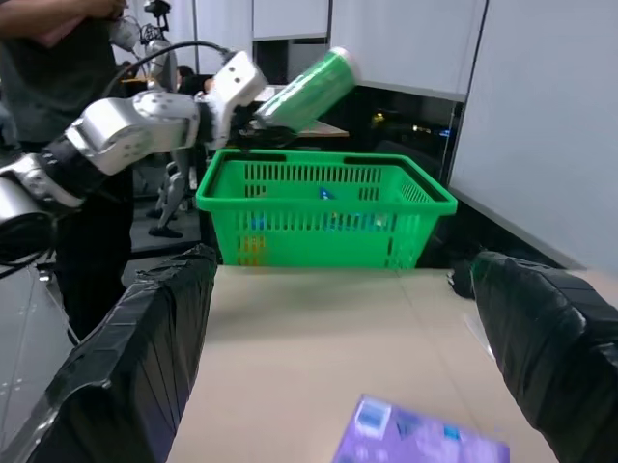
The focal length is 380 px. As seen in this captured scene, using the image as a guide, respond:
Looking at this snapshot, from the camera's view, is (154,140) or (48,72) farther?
(48,72)

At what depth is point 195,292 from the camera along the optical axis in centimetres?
8.5

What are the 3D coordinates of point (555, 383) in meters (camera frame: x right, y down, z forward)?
(0.045, 0.027, 0.068)

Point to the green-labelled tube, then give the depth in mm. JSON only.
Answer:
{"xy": [306, 89], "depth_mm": 429}

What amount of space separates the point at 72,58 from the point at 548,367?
3.669 ft

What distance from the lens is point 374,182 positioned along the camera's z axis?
32.62 inches

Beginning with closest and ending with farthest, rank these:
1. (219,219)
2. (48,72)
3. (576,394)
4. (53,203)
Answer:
(576,394) < (53,203) < (219,219) < (48,72)

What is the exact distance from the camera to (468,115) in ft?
3.679

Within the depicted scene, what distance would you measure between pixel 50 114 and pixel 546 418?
3.651ft

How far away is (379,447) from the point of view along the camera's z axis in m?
0.277

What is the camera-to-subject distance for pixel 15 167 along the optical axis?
34.8 centimetres

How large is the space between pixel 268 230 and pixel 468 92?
845mm

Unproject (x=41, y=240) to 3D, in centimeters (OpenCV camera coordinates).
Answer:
(-25.3, 0.8, 36.2)

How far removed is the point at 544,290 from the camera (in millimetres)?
73

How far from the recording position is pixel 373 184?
83.0cm

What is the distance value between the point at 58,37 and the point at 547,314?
1.115 m

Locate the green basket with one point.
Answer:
[324, 206]

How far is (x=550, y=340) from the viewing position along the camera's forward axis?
0.227 ft

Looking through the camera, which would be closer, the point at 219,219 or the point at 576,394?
the point at 576,394
